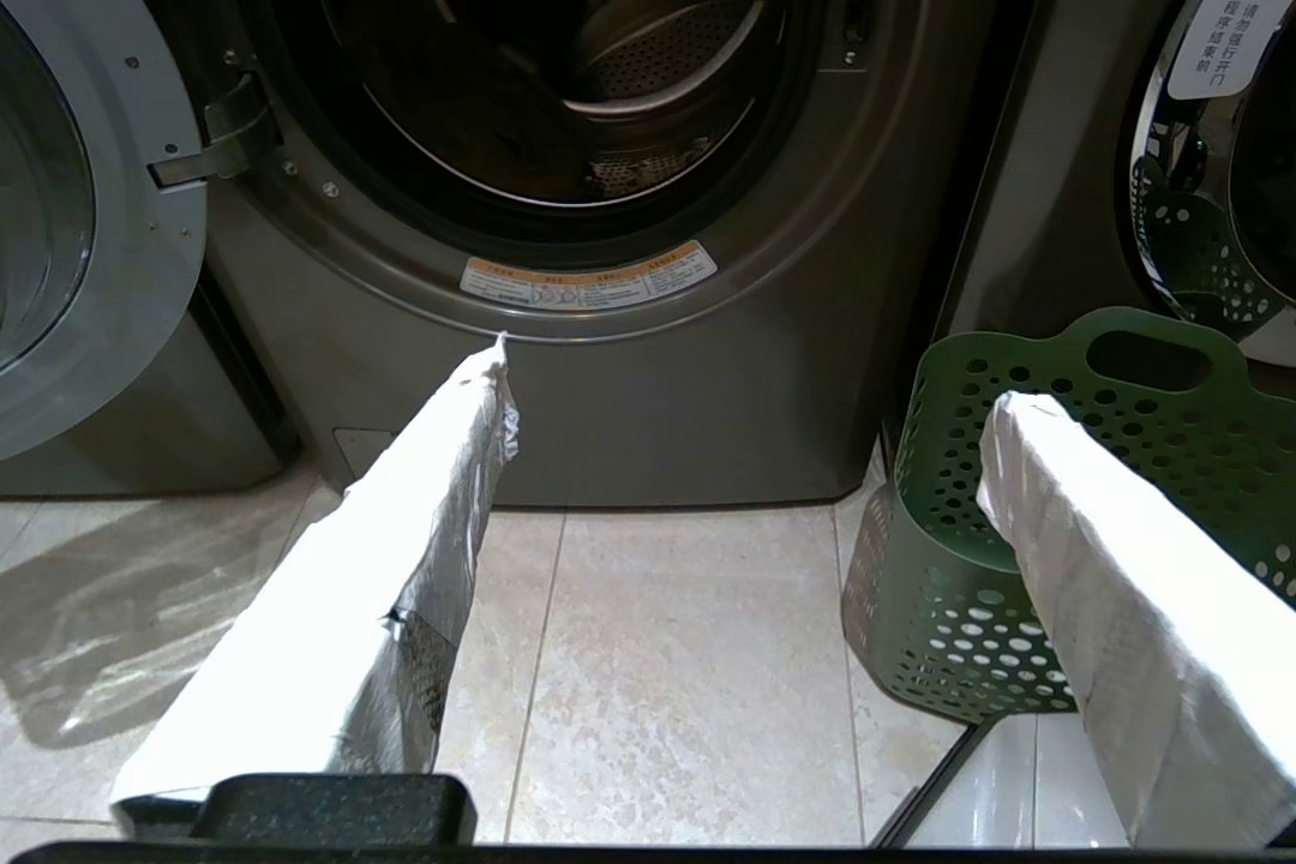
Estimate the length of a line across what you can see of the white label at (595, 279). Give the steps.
Physical span: about 24.6 cm
Opposite edges: (462, 290), (717, 269)
Span in pixels = sqrt((717 - 462)^2 + (290 - 269)^2) = 256 px
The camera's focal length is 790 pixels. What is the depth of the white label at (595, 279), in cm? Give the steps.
Distance = focal length * physical span / span in pixels = 790 * 24.6 / 256 = 75.9 cm
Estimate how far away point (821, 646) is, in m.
0.870
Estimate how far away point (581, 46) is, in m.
1.088
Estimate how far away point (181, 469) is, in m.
0.962
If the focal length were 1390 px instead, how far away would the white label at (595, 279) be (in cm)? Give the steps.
Distance = focal length * physical span / span in pixels = 1390 * 24.6 / 256 = 133.6 cm
